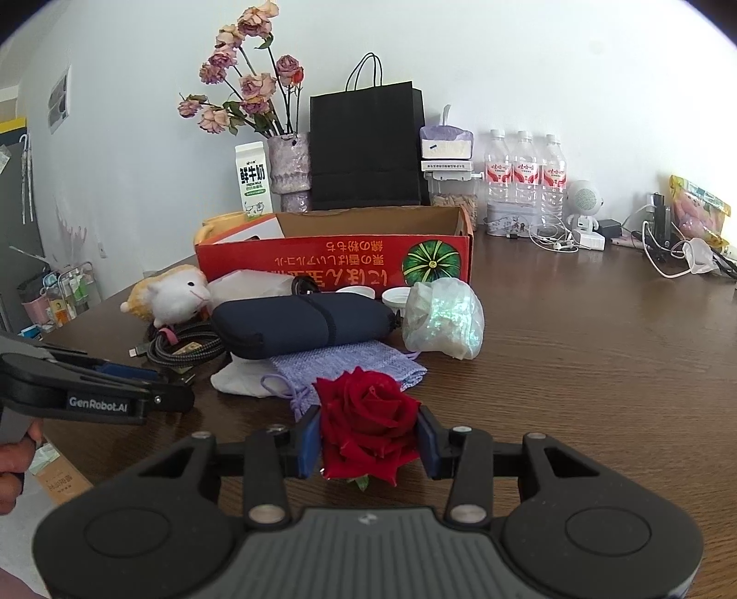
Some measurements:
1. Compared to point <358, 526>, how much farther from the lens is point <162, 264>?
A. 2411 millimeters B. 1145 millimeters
B. 1145 millimeters
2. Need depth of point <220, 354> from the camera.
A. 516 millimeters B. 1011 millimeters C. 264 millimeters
C. 264 millimeters
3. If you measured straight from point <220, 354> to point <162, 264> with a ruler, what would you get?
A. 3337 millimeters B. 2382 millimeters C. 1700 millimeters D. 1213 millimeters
D. 1213 millimeters
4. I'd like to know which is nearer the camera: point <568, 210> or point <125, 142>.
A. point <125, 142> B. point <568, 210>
B. point <568, 210>
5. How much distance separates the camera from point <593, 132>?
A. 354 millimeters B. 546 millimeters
B. 546 millimeters
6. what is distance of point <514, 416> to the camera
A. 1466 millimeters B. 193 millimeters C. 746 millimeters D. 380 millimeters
B. 193 millimeters
